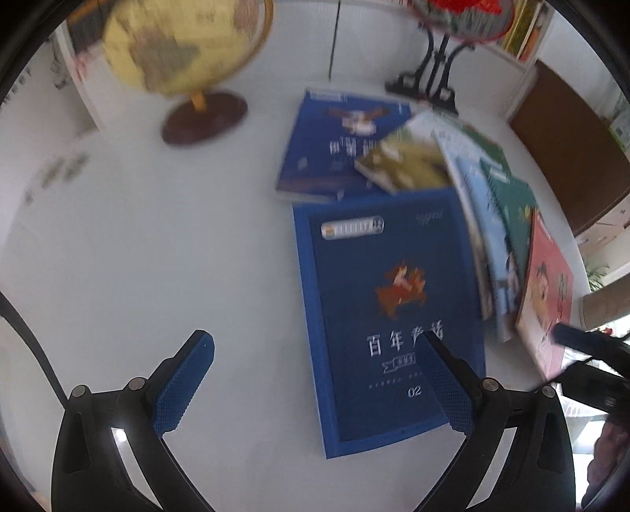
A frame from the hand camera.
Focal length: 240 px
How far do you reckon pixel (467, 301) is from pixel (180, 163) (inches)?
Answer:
14.3 inches
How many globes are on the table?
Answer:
One
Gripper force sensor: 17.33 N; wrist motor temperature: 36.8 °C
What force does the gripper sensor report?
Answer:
17.33 N
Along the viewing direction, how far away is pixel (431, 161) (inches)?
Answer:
9.7 inches
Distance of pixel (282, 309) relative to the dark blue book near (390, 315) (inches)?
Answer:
3.6 inches
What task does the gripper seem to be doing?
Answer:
It seems to be picking up or arranging books on a table.
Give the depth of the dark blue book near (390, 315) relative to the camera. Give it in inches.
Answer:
7.5 inches
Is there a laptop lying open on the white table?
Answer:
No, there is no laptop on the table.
